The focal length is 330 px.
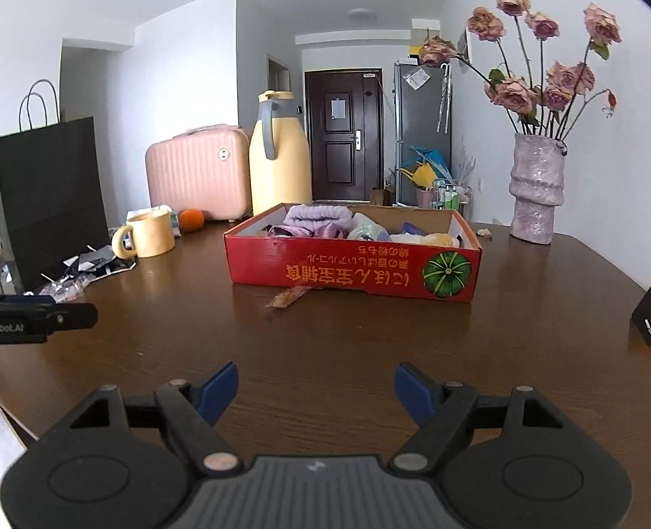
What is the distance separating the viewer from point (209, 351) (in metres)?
0.30

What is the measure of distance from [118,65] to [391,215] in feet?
13.25

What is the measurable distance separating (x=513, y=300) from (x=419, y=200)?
2.69 meters

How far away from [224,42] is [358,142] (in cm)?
270.9

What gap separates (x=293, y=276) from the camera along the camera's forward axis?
0.41 m

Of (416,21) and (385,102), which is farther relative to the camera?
(385,102)

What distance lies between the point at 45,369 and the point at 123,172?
12.486 ft

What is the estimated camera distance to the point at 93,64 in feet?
8.93

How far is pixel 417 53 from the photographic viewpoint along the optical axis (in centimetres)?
278.2

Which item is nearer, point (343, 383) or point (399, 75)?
point (343, 383)

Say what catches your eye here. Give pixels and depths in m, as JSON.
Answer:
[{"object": "pink vase", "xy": [535, 189], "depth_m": 0.579}]

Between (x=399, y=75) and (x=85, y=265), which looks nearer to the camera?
(x=85, y=265)

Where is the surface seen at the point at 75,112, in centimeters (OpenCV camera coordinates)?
(-330.4, -213.2, 300.9)

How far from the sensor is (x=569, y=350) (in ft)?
0.88

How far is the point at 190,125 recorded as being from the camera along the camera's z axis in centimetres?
284.8

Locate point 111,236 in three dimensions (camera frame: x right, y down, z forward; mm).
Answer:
(-517, -78, 663)

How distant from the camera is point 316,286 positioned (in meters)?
0.41

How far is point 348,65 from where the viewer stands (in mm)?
4319
